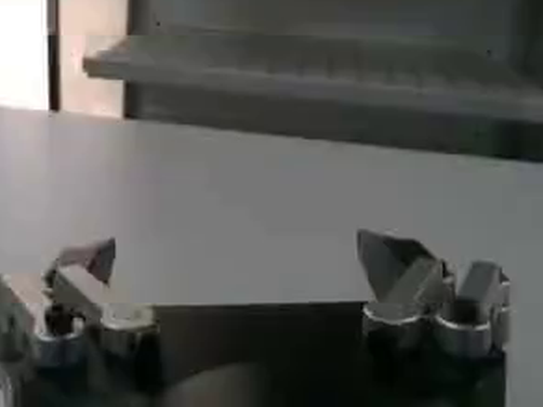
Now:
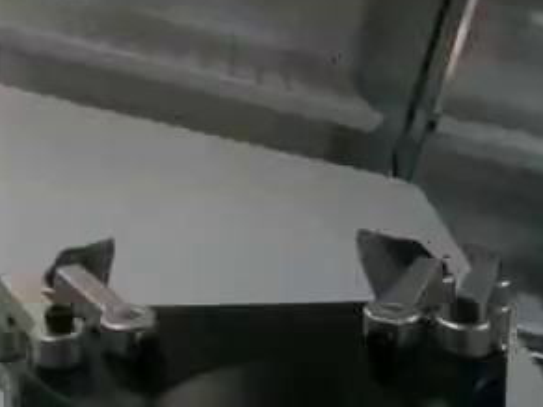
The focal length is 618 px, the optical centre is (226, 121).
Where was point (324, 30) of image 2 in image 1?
[478, 23]
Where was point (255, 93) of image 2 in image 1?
[427, 100]
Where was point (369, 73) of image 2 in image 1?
[536, 61]
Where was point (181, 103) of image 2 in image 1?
[333, 120]
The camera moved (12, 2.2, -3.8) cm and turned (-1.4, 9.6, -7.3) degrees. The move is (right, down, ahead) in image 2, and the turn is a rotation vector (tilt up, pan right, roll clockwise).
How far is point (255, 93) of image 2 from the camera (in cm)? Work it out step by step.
Match in image 1: (427, 100)
Lens distortion: small
Without the rotation = (427, 100) rotated by (1.4, -9.6, 7.3) degrees = (320, 104)
Shift in x = 320 - 255 = 65 px
Pixels from centre = 320 - 226 = 94 px
Depth = (focal length × move right - pixels from centre × move ahead) / shift = (618 × 12 - 94 × (-3.8)) / 65 = (7416 - (-357.2)) / 65 = 7773.2 / 65 = 119.6 cm
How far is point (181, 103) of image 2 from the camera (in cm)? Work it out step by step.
Match in image 1: (333, 120)
Lens distortion: small
Without the rotation = (333, 120) rotated by (1.4, -9.6, 7.3) degrees = (229, 112)
Shift in x = 229 - 181 = 48 px
Pixels from centre = 229 - 226 = 3 px
Depth = (focal length × move right - pixels from centre × move ahead) / shift = (618 × 12 - 3 × (-3.8)) / 48 = (7416 - (-11.4)) / 48 = 7427.4 / 48 = 154.7 cm
